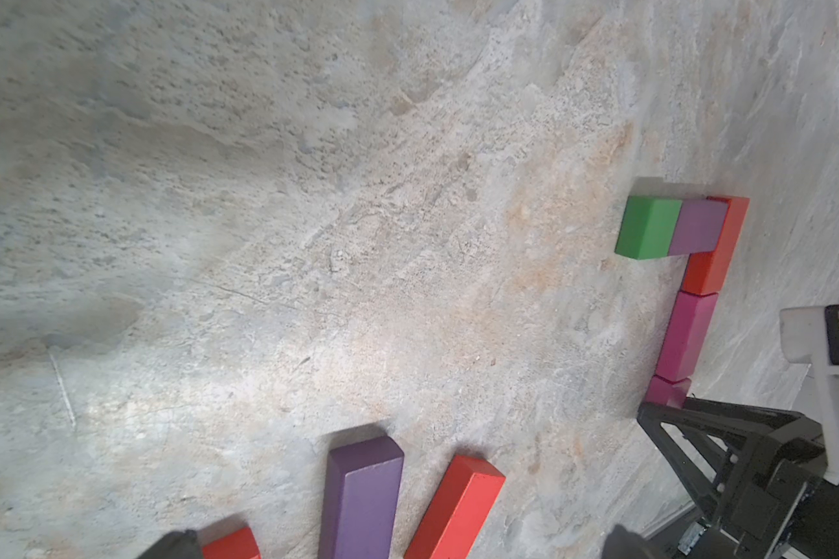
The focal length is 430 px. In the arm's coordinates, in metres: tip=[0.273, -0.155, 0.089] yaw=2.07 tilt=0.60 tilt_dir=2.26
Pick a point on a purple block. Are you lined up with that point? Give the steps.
Purple block: pixel (366, 464)
Where the gripper would land if lowered straight down: (284, 385)
Error right in the picture ≈ 0.026 m
Error up in the picture ≈ -0.036 m
Picture right, in the arm's axes = (cos(yaw), sin(yaw)) = (cos(2.07), sin(2.07)) = (-0.479, 0.878)
Picture up, in the arm's axes = (-sin(yaw), cos(yaw)) = (-0.878, -0.479)
Move = error right · picture right + error up · picture up = 0.026 · (-0.479, 0.878) + (-0.036) · (-0.878, -0.479) = (0.019, 0.040) m
Goal = tip + move = (0.273, -0.155) + (0.019, 0.040) = (0.292, -0.115) m
Length of the move = √(0.019² + 0.040²) = 0.044 m
Lined up (within 0.02 m)? 0.044 ≥ 0.02, so no
